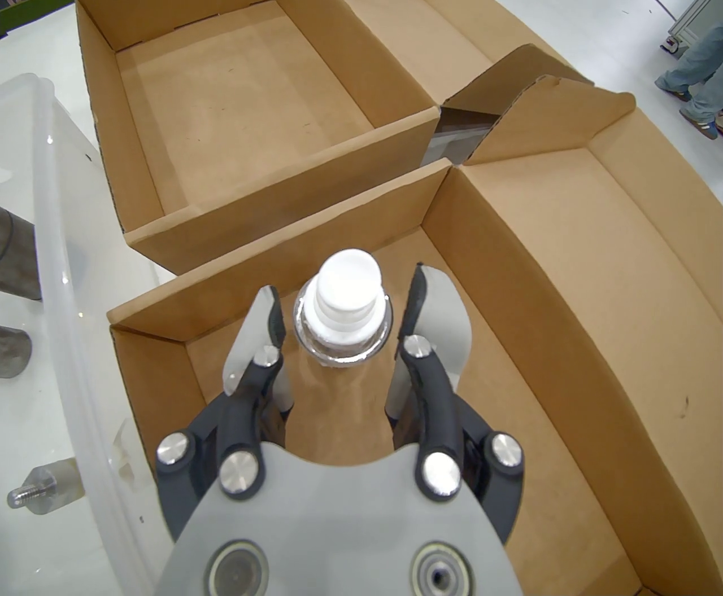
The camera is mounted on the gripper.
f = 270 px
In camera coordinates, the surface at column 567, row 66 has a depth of 17 cm.
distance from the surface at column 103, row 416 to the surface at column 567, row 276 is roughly 23 cm
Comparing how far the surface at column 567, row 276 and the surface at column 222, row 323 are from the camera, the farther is the surface at column 222, row 323.
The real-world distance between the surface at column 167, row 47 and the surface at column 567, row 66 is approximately 39 cm.
